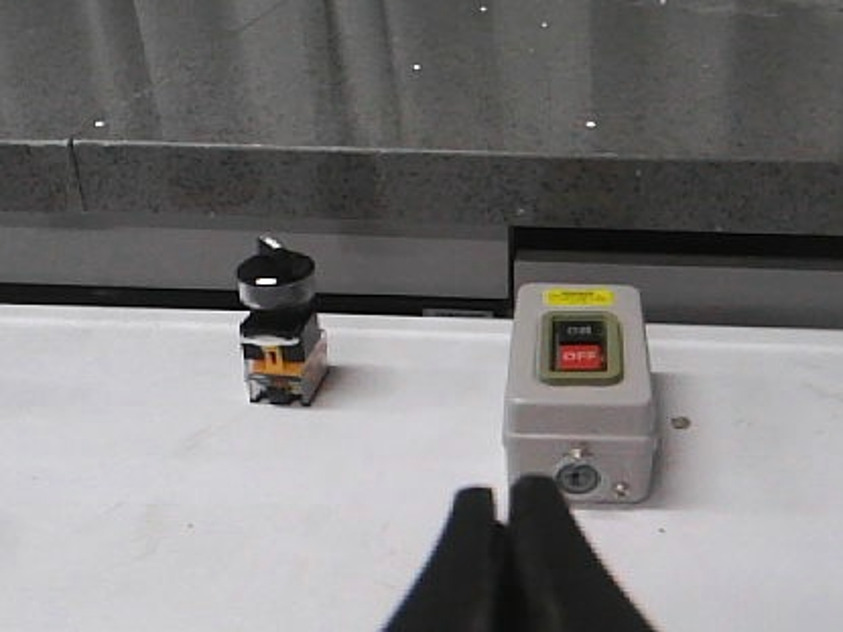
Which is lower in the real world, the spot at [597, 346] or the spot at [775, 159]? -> The spot at [597, 346]
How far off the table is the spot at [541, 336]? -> 52 millimetres
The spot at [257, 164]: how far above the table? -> 88 millimetres
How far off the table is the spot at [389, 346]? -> 0 millimetres
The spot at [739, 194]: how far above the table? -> 78 millimetres
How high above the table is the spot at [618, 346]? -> 53 millimetres
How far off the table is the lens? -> 257 millimetres
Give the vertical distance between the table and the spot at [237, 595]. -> 0 millimetres
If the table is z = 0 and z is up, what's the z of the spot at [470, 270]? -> 24 millimetres
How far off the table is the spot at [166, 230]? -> 47 millimetres
